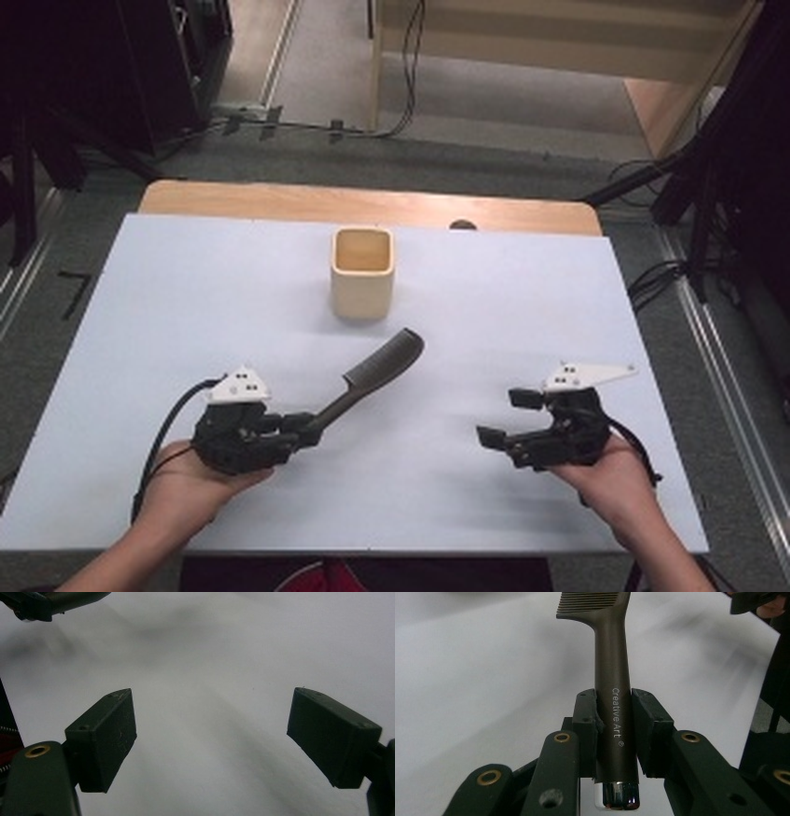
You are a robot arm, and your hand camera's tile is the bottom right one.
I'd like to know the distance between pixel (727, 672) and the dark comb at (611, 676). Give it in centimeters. Around 26 cm.
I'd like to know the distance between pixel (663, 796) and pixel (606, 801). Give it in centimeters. Around 10 cm.
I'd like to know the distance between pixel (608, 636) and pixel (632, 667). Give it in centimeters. Around 13 cm.
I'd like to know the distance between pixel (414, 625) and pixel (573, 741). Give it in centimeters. Around 19 cm.
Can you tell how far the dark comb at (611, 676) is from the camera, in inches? Somewhere near 4 in.
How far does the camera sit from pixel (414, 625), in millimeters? Depth: 164 mm.
